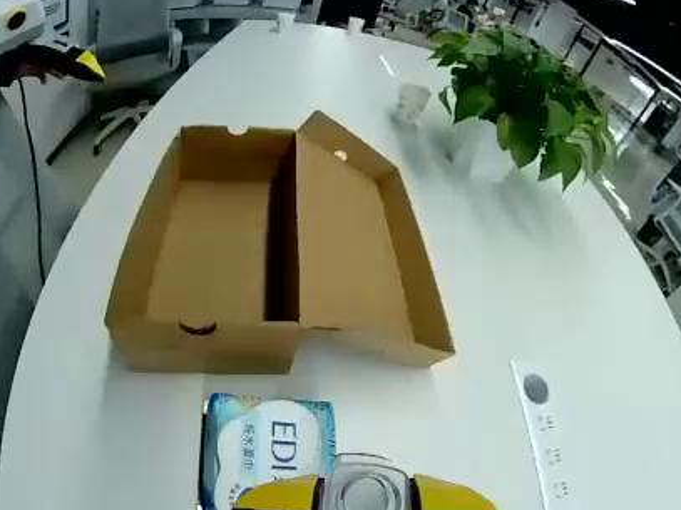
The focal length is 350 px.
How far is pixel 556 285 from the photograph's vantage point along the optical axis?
49.9 cm

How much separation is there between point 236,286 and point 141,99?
2155 millimetres

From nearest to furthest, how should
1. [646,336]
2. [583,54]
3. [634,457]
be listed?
[634,457], [646,336], [583,54]

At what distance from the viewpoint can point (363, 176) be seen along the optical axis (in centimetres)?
50.0

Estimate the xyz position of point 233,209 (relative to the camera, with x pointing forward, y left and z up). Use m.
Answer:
(0.440, 0.137, 0.061)

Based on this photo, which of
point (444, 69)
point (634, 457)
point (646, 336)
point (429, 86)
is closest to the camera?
point (634, 457)

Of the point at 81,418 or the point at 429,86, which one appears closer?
the point at 81,418

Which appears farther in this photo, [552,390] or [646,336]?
[646,336]

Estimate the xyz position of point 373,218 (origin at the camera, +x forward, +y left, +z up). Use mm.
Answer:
(448, -42, 47)

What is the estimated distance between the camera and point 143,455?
23.0 cm

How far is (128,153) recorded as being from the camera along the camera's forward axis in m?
0.495

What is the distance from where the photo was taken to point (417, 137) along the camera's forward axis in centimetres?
70.7

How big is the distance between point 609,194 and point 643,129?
202.0 cm

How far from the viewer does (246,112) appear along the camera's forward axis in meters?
0.636

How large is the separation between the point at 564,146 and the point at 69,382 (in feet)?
2.378

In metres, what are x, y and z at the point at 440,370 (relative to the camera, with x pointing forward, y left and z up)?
(0.349, -0.106, -0.121)

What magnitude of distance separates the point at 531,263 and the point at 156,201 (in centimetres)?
53.8

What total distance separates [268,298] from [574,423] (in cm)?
40.1

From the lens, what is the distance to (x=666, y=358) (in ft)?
1.521

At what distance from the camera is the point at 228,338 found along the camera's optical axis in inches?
9.79

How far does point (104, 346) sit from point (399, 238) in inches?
14.14

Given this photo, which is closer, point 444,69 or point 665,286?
point 444,69

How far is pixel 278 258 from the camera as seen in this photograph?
0.397m
